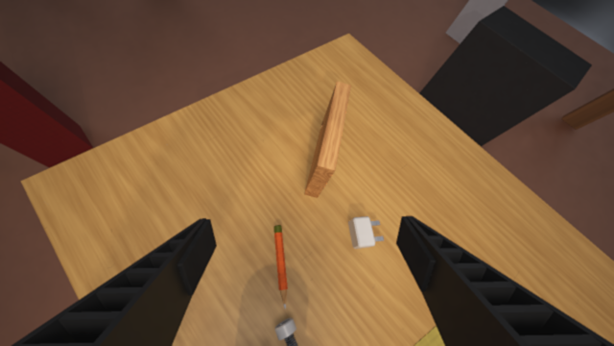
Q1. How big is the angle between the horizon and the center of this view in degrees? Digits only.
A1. 64

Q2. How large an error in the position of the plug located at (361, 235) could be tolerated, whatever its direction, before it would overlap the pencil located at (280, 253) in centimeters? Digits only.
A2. 9.6

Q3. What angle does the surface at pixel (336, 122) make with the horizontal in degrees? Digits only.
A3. 0

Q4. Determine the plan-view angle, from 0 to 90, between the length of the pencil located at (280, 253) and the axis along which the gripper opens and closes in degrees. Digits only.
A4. 83

